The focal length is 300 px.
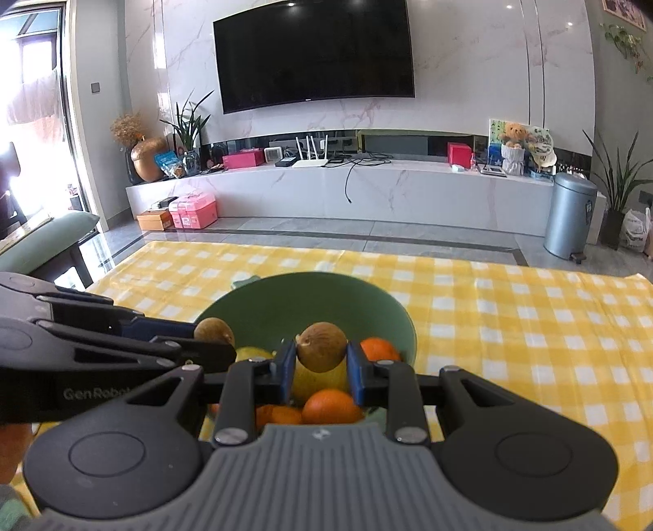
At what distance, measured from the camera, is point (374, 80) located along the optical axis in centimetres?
140.5

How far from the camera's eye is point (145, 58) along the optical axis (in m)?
1.730

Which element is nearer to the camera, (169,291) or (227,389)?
(227,389)

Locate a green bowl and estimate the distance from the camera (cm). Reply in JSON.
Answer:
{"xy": [327, 293], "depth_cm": 32.3}

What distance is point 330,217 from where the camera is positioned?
5.717ft

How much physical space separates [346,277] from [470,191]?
140.8 cm

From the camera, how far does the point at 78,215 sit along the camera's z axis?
675 millimetres

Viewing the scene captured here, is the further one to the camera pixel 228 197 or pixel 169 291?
pixel 228 197

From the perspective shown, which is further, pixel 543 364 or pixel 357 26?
pixel 357 26

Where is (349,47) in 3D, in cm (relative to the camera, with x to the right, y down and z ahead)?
(15.2, -124.8, 133.0)

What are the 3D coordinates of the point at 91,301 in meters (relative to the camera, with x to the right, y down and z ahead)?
(-0.140, 0.016, 0.147)

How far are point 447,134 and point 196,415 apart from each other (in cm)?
185.0

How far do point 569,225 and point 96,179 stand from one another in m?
3.286

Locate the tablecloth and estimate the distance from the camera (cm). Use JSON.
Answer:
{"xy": [530, 327], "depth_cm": 32.1}

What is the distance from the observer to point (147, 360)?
9.9 centimetres

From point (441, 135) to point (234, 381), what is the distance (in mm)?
1862

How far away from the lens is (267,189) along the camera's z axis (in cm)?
176.9

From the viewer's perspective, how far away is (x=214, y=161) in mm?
2074

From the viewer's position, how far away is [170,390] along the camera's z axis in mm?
75
